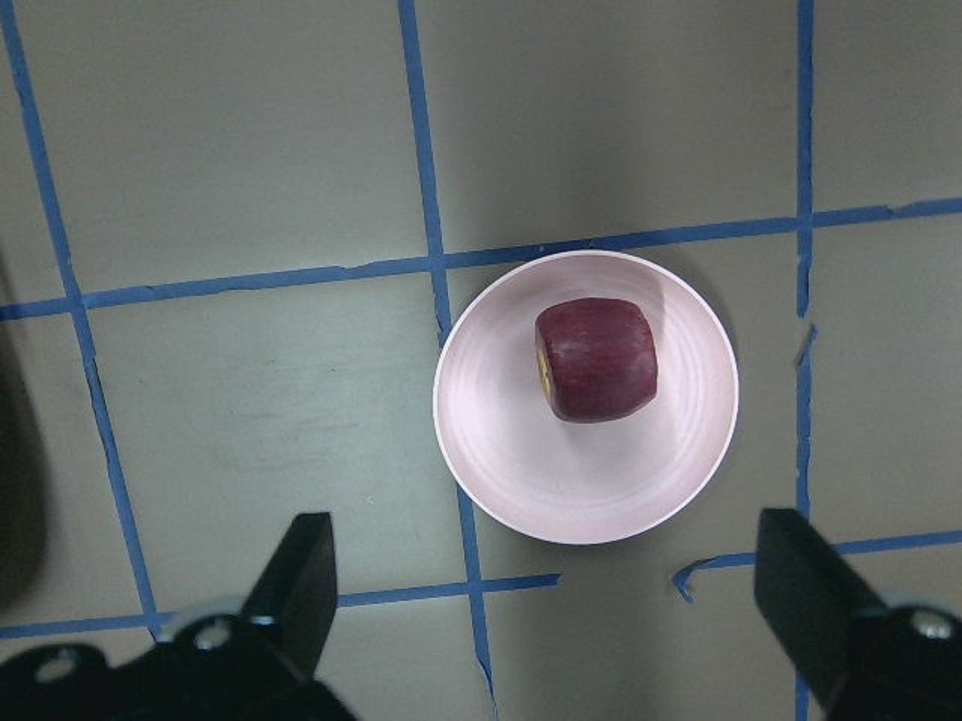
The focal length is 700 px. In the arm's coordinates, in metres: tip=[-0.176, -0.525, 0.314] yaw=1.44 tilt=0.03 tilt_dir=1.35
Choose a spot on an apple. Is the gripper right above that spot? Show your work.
Apple: pixel (592, 341)
Going straight down, the gripper lands at: (507, 319)
Error right in the image ≈ 0.048 m
Error up in the image ≈ -0.003 m
Image right, in the arm's axes = (cos(yaw), sin(yaw)) = (cos(1.44), sin(1.44)) = (0.130, 0.991)
Image up, in the arm's axes = (-sin(yaw), cos(yaw)) = (-0.991, 0.130)
Move = error right × image right + error up × image up = 0.048 × (0.130, 0.991) + (-0.003) × (-0.991, 0.130) = (0.009, 0.047) m
Goal = tip + move = (-0.176, -0.525) + (0.009, 0.047) = (-0.167, -0.478) m
Length of the move = √(0.009² + 0.047²) = 0.048 m
Lined up (within 0.02 m)? 0.048 ≥ 0.02, so no
